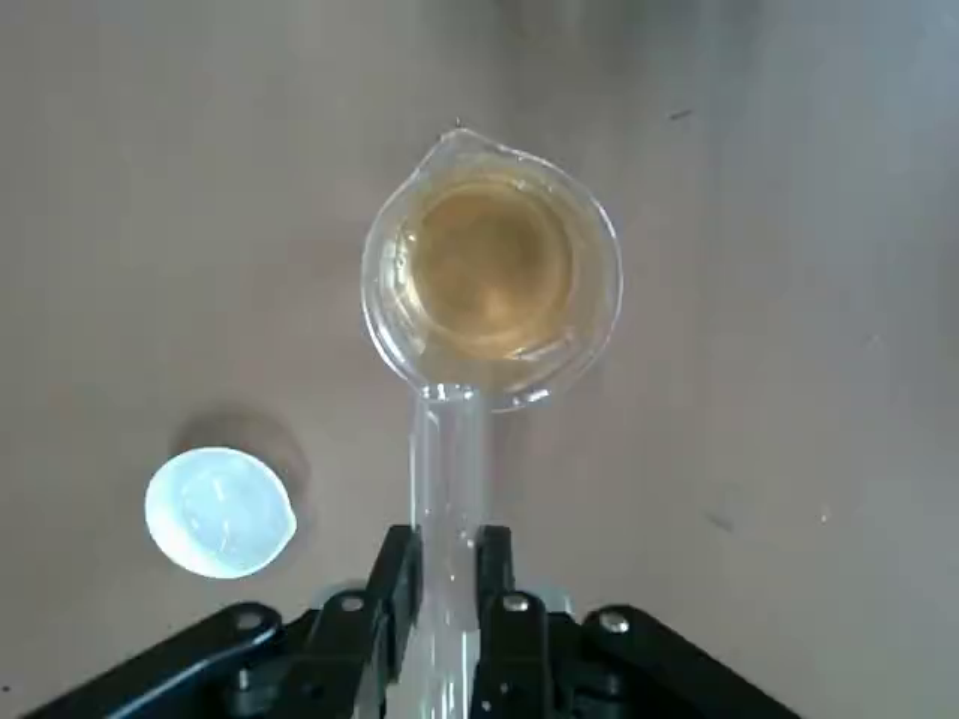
More than 5.7 in wide: is that true of the small white dish? Yes or no?
no
